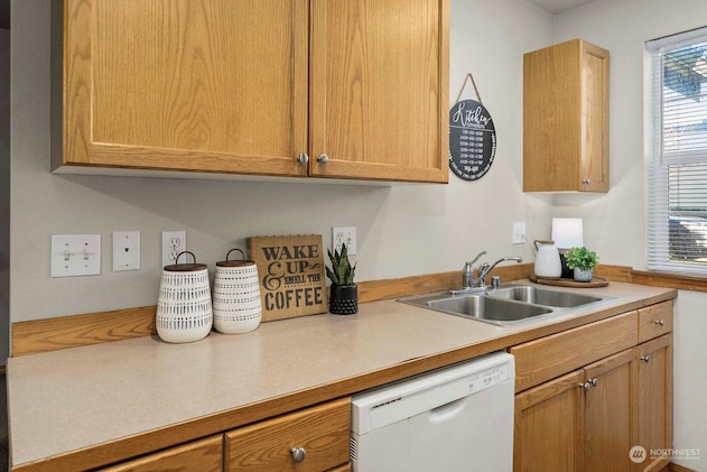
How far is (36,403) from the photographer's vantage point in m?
0.91

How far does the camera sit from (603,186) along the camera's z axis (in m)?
2.50

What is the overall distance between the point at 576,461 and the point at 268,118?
1639 mm

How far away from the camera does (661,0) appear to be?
90.8 inches

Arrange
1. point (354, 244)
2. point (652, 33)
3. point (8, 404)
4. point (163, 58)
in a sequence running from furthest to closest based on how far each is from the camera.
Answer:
1. point (652, 33)
2. point (354, 244)
3. point (163, 58)
4. point (8, 404)

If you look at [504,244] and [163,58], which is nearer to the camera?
[163,58]

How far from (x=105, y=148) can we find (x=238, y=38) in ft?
1.48

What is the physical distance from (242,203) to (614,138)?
2100 millimetres

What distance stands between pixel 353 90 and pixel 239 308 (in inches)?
30.3

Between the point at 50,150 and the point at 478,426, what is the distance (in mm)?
1424

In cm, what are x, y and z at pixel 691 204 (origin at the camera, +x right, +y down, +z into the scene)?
(169, -16, 226)

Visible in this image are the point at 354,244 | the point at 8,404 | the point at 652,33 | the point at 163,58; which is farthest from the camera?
the point at 652,33

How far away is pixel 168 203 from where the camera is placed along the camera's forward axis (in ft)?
4.68

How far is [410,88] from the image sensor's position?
157 cm

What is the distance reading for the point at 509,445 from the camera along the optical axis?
1401 millimetres

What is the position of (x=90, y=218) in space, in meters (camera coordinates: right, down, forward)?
(-0.76, -0.05, 1.30)

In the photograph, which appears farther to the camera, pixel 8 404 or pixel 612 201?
pixel 612 201

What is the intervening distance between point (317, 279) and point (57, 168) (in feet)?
2.91

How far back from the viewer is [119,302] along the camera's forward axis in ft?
4.45

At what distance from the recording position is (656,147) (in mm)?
2395

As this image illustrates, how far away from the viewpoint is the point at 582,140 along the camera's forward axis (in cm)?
234

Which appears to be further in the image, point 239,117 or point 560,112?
point 560,112

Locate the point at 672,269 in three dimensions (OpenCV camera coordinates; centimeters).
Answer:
(164, 17, 232)
